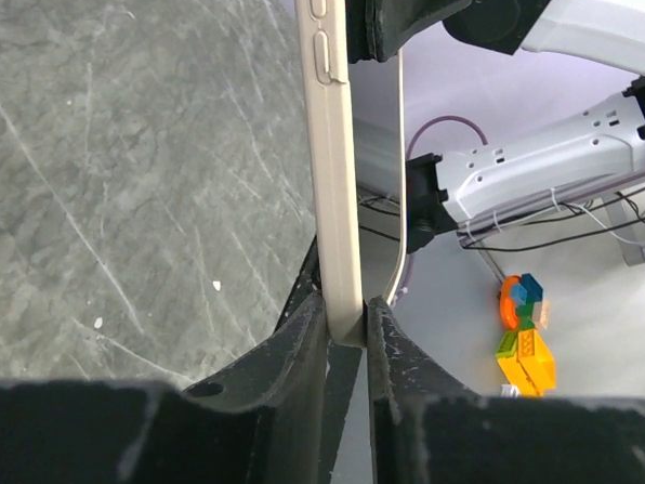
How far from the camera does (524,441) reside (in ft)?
0.101

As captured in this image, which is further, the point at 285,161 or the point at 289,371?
the point at 285,161

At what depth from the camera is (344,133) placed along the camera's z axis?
0.113m

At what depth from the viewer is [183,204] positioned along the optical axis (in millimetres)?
423

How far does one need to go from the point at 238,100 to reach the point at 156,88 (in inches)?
3.99

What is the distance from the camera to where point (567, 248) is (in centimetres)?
100.5

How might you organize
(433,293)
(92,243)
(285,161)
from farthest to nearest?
(433,293) > (285,161) > (92,243)

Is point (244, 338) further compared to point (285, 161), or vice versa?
point (285, 161)

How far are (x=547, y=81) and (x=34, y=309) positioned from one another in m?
0.673

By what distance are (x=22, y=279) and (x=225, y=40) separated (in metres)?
0.353

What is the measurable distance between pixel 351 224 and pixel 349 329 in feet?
0.100

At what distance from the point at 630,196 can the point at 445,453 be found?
84.6 centimetres

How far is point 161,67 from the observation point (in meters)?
0.459

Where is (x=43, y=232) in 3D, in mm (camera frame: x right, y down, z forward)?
(-186, -6, 332)

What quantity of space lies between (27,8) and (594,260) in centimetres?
108.3

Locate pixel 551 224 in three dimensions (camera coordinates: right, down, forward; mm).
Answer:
(406, -31, 792)

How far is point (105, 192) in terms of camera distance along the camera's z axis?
14.75 inches

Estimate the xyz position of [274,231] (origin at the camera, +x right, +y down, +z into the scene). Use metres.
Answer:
(-0.049, -0.011, 0.499)

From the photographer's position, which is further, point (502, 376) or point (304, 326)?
point (502, 376)

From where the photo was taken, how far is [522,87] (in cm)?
67.2

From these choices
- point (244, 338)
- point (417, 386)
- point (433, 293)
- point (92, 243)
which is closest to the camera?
point (417, 386)

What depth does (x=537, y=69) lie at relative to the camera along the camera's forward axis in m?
0.647

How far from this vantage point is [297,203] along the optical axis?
541 mm
